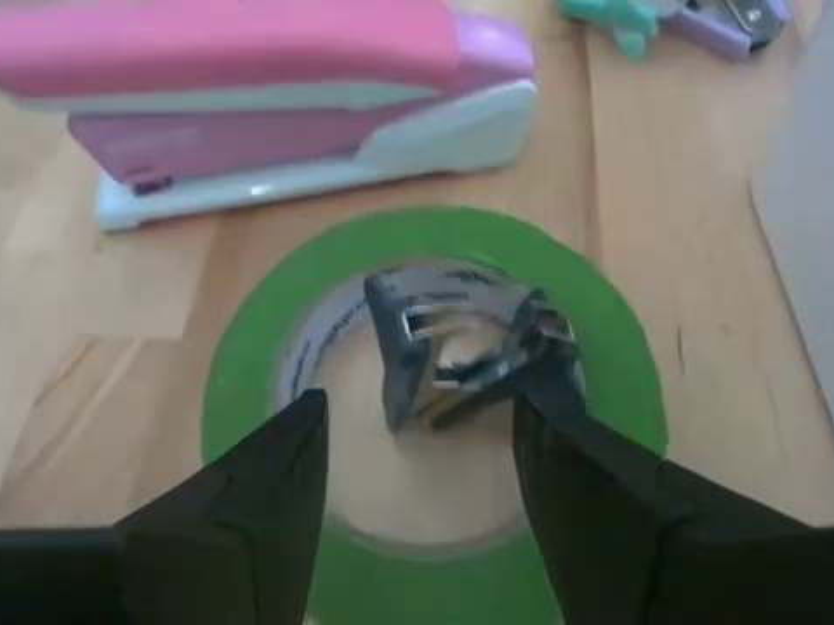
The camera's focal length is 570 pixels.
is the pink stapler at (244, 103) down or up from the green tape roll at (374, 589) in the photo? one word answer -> up
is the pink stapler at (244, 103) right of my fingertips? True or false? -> false
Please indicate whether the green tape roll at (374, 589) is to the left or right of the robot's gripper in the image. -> left
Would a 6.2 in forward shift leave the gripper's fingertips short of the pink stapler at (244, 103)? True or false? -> false
